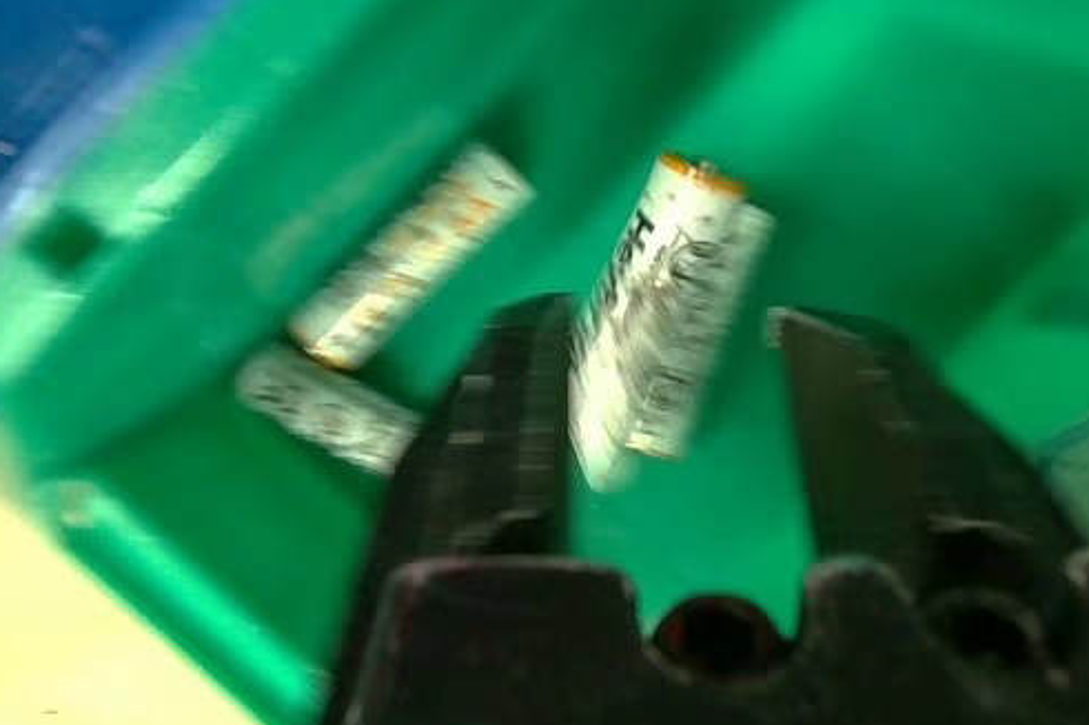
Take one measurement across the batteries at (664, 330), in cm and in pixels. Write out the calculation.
Actual size: about 2.6 cm
Edge pixels: (588, 300), (719, 353)
Size in the image = sqrt((719 - 588)^2 + (353 - 300)^2) = 141 px
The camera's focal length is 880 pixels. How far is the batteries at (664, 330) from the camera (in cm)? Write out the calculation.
Distance from the camera = focal length * actual size / size in the image = 880 * 2.6 / 141 = 16.2 cm
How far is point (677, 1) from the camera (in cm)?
15.6
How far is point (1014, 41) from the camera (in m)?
0.14
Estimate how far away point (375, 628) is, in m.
0.06
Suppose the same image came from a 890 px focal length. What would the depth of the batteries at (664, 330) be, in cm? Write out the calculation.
Distance from the camera = focal length * actual size / size in the image = 890 * 2.6 / 141 = 16.4 cm
